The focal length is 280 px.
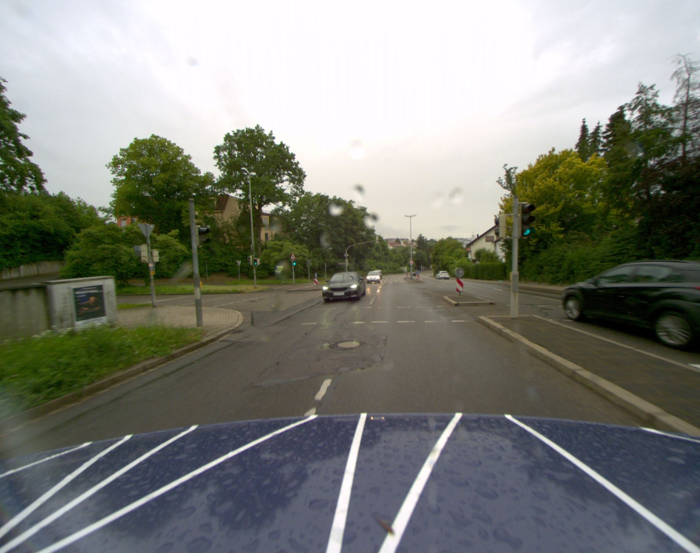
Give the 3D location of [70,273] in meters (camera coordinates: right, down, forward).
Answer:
(-30.00, -0.35, 32.16)

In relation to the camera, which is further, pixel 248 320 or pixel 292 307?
pixel 292 307

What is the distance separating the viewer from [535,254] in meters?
24.2

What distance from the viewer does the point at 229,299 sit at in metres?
18.9

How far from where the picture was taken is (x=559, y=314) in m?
8.79

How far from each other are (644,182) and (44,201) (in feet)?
200

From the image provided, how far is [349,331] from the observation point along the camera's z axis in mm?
7713

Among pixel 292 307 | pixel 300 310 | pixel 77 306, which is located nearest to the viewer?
pixel 77 306

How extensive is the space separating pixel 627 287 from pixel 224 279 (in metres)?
42.4

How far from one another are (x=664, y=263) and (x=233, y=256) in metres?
43.6

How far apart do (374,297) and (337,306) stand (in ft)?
10.7

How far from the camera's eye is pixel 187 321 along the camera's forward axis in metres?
10.2

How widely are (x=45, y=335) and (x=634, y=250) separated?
74.0 feet

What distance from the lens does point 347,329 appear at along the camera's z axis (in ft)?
26.1

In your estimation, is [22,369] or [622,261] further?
[622,261]

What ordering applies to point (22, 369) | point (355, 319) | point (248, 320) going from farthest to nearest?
1. point (248, 320)
2. point (355, 319)
3. point (22, 369)

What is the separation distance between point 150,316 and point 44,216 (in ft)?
129

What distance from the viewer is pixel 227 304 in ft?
53.0

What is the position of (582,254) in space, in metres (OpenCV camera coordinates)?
(15.36, -1.48, 17.65)

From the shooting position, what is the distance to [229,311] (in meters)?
13.1

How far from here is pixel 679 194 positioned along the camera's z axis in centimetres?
1154

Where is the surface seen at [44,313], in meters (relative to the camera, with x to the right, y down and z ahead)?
(-5.42, 0.66, 5.35)

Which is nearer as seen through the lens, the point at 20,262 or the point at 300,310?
the point at 300,310
